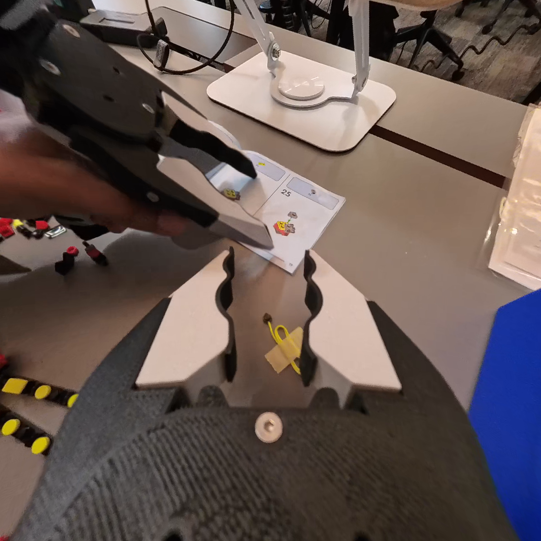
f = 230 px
What is the distance between the camera and point 310,3 in cm? No need to be exact.
182 centimetres.
Work out how far point 475,178 is from the camera's viewpoint. (in cm) No need to be exact.
24 centimetres.
Distance from camera: which is greater, point 320,383 or point 487,25?
Point 487,25.
Please report the distance between the lens and point 513,269. (in cm) No need to be exact.
19 centimetres.
Does point 367,35 or point 346,105 sit farther from the camera?
Point 346,105.
How far would I have to move to get from point 346,105 to point 310,3 in a straight line in cm? No need to be exact.
247 centimetres.
